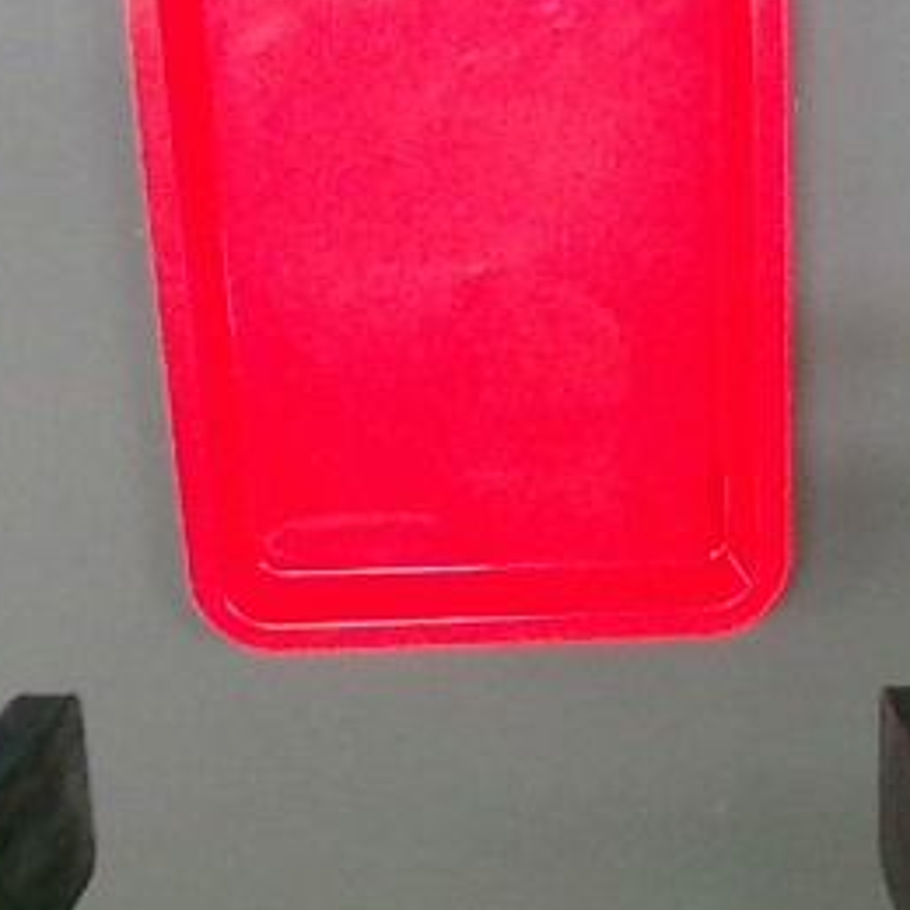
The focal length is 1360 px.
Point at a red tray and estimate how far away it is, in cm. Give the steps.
Location: (460, 253)
Edges: (156, 274), (789, 242)
Apparent span = sqrt((789 - 156)^2 + (274 - 242)^2) = 634 px
True span: about 26.6 cm
Distance from the camera = focal length * true span / apparent span = 1360 * 26.6 / 634 = 57.1 cm
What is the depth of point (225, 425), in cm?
59.9
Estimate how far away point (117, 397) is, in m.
0.605
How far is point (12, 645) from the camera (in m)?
0.630
